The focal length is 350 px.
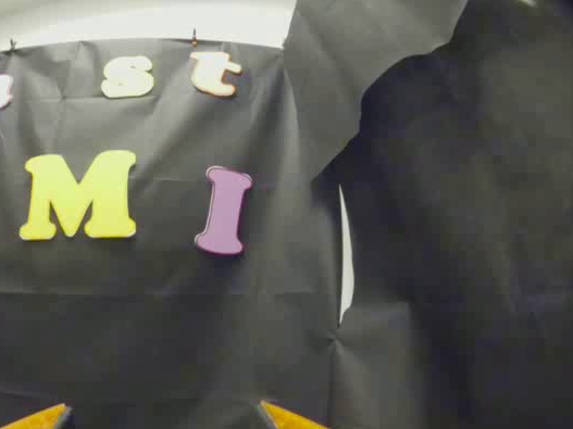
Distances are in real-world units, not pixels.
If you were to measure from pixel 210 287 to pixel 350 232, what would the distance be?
479 millimetres

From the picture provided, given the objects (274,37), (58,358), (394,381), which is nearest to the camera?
(394,381)

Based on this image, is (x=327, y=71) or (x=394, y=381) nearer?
(x=394, y=381)

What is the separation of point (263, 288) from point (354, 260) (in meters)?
0.311

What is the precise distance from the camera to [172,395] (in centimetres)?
94.0

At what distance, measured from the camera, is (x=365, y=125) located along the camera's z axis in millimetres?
909

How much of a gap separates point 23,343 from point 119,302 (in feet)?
1.240

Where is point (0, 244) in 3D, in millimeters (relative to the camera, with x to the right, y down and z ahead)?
(-923, 80, 868)

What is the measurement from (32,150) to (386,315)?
1286 millimetres

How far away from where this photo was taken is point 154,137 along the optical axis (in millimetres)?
1138

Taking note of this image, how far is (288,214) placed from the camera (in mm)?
1139

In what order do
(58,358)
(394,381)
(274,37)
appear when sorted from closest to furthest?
(394,381) → (58,358) → (274,37)

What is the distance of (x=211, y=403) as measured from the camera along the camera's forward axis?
968 millimetres

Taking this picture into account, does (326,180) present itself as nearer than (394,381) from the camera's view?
No

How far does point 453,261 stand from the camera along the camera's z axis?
2.131ft

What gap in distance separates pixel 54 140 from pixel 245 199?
2.374ft

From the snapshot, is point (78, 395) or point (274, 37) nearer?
point (78, 395)

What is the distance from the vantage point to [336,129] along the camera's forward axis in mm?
949

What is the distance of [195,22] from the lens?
141.5 centimetres

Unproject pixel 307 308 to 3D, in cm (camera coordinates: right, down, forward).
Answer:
(7.2, 31.9, 102.9)

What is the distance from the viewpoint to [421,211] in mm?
740

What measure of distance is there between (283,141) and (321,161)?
243 millimetres

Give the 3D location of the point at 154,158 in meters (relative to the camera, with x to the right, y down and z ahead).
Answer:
(-0.425, -0.228, 1.109)
